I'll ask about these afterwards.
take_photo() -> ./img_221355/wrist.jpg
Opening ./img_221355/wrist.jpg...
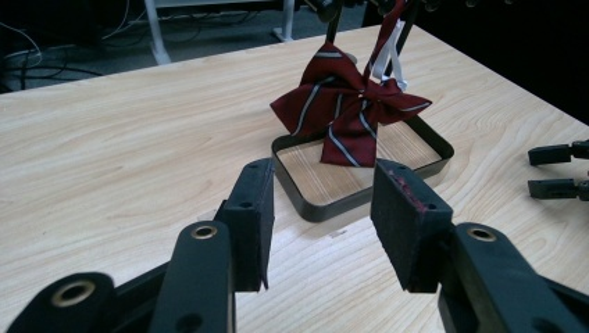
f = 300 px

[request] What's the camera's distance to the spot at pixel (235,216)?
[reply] The spot at pixel (235,216) lies at roughly 7.4 cm from the camera.
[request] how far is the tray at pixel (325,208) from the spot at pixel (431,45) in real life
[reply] The vector from the spot at pixel (431,45) to the tray at pixel (325,208) has a length of 48.8 cm.
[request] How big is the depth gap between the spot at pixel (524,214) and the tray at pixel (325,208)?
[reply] Measured from the camera, the spot at pixel (524,214) sits behind the tray at pixel (325,208) by 5.6 cm.
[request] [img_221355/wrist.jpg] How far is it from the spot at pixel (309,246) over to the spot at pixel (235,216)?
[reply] The spot at pixel (235,216) lies at a distance from the spot at pixel (309,246) of about 21.7 cm.
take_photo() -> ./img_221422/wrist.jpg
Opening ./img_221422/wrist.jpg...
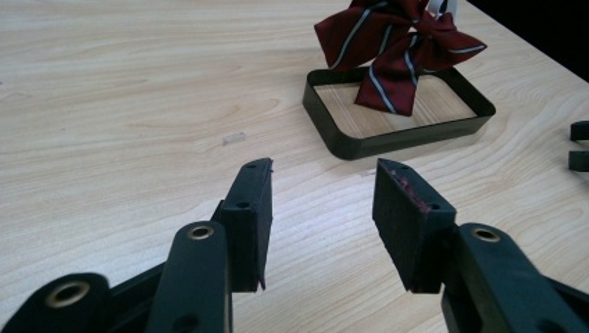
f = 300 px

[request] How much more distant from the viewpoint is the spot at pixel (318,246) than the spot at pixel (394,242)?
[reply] From the viewpoint, the spot at pixel (318,246) is farther than the spot at pixel (394,242) by approximately 13.6 cm.
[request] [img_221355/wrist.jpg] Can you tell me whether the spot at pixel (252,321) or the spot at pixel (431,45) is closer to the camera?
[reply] Looking at the spot at pixel (252,321) and the spot at pixel (431,45), the camera sits closer to the spot at pixel (252,321).
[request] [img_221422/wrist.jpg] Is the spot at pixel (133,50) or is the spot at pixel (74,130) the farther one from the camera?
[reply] Checking the spot at pixel (133,50) against the spot at pixel (74,130), the farther from the camera turns out to be the spot at pixel (133,50).
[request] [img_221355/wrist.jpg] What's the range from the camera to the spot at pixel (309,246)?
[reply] The camera sees the spot at pixel (309,246) at a depth of 28.0 cm.
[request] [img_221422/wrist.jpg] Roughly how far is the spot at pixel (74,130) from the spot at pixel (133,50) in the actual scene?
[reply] The straight-line distance between the spot at pixel (74,130) and the spot at pixel (133,50) is 12.1 cm.
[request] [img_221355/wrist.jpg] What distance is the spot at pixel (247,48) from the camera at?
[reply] From the look of it, the spot at pixel (247,48) is 176.2 cm from the camera.
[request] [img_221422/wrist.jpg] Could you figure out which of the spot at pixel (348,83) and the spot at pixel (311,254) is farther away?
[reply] Of the spot at pixel (348,83) and the spot at pixel (311,254), the camera is farther from the spot at pixel (348,83).
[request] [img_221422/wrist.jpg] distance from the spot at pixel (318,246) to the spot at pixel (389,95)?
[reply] A straight line from the spot at pixel (318,246) to the spot at pixel (389,95) would be 17.6 cm long.
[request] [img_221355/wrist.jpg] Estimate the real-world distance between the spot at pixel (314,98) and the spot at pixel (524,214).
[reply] The actual distance between the spot at pixel (314,98) and the spot at pixel (524,214) is close to 27.0 cm.
